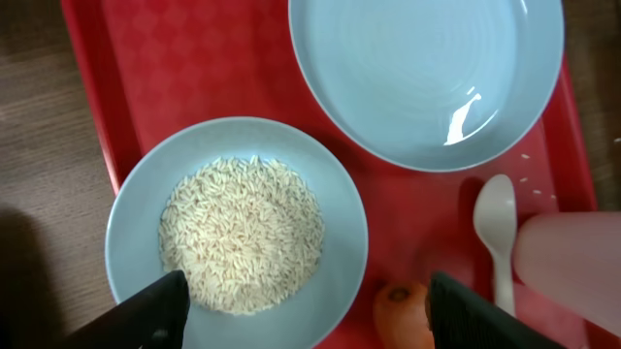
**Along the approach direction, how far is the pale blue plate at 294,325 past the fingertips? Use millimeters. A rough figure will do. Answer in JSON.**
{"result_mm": 42}

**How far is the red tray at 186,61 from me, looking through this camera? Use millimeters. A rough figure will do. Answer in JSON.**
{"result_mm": 186}

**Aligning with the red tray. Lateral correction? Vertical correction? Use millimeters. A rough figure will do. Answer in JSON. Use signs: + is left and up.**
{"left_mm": 73, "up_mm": 51}

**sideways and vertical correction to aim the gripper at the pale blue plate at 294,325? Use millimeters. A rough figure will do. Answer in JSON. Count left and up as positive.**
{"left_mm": 8, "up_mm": -70}

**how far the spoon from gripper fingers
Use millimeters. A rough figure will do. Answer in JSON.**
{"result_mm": 170}

